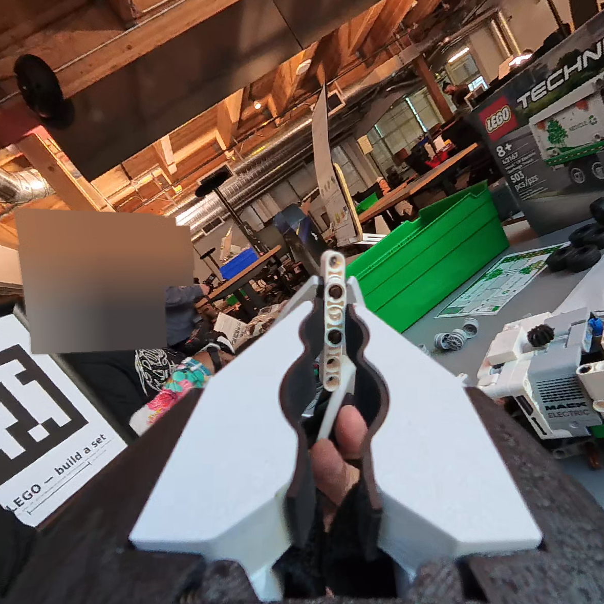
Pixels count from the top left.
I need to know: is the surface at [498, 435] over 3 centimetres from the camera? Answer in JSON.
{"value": true}
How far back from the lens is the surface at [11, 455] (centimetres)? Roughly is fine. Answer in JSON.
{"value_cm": 55}
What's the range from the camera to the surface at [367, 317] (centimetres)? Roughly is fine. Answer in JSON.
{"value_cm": 12}
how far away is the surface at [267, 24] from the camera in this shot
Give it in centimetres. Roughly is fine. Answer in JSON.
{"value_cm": 434}
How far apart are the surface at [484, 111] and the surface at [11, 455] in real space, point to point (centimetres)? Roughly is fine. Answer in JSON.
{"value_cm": 75}
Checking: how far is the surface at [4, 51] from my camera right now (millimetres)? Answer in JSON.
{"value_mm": 3700}
